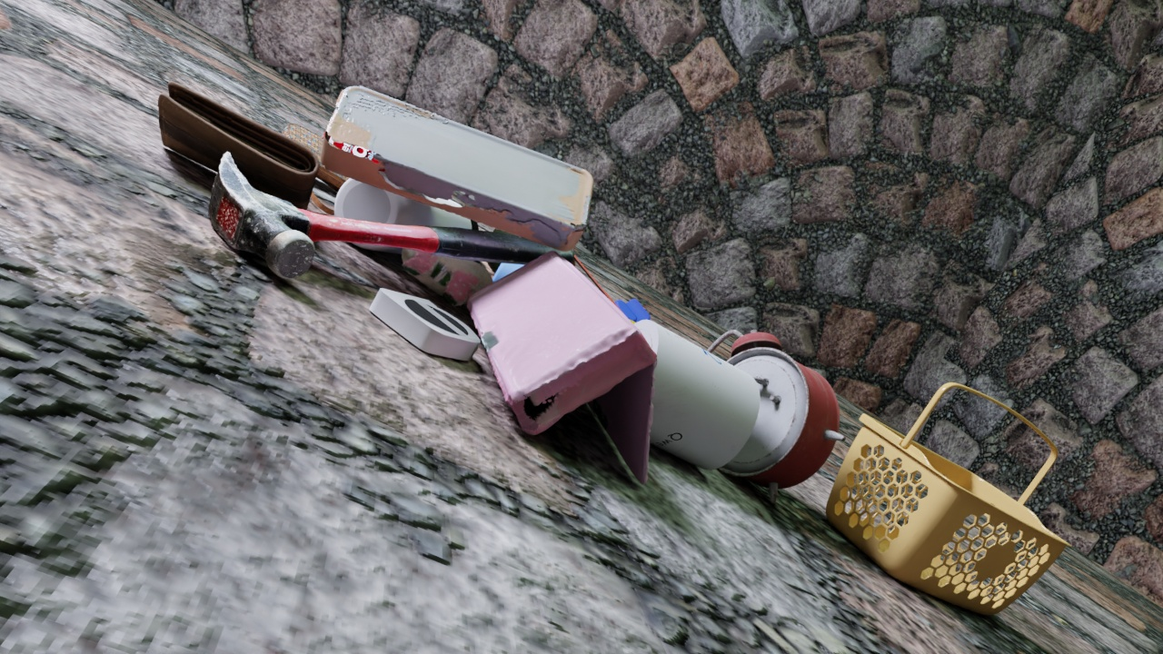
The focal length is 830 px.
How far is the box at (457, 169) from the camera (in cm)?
70.1
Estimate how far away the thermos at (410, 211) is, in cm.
82.2
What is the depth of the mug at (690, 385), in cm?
65.4
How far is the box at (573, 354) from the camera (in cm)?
59.4
